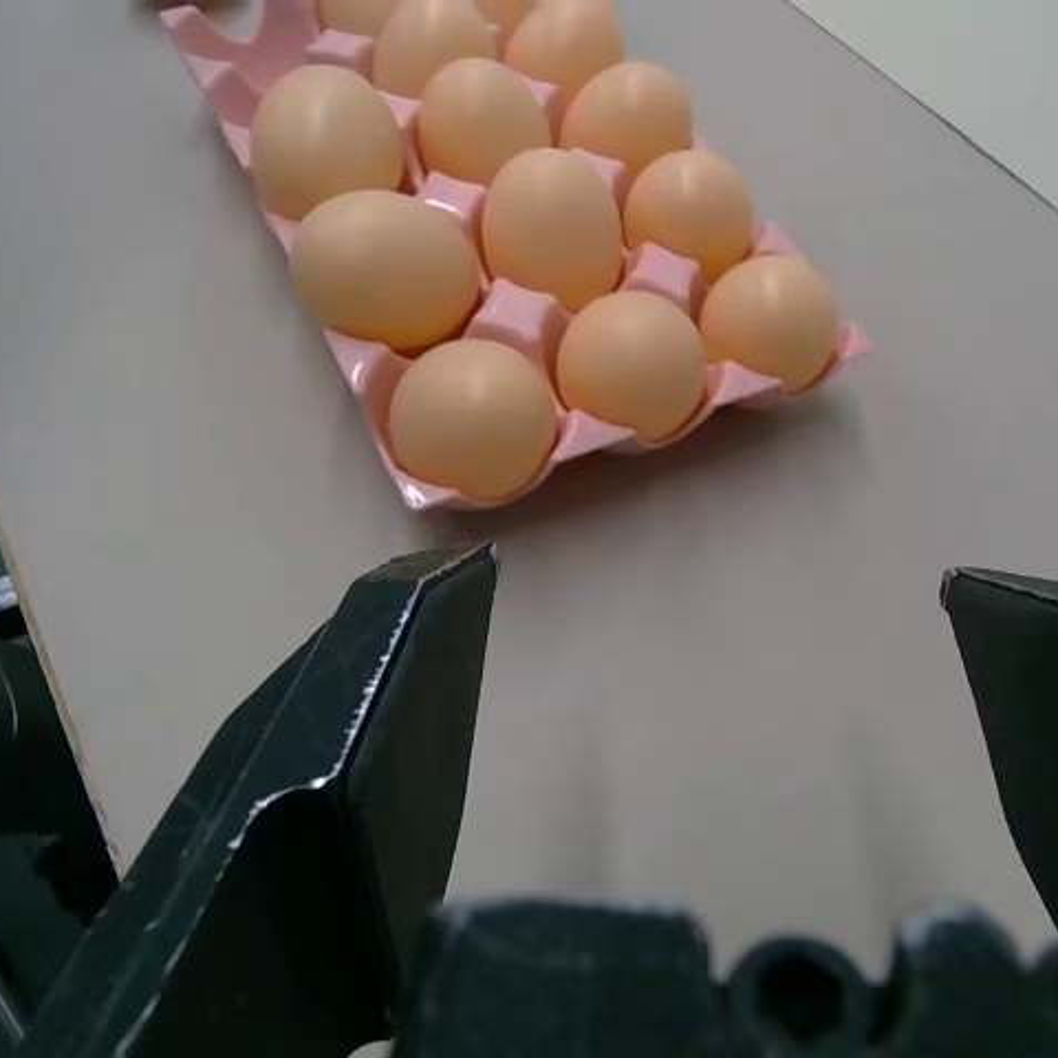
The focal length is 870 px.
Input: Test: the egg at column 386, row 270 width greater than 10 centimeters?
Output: No
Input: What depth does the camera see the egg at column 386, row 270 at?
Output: The camera is 219 millimeters from the egg at column 386, row 270.
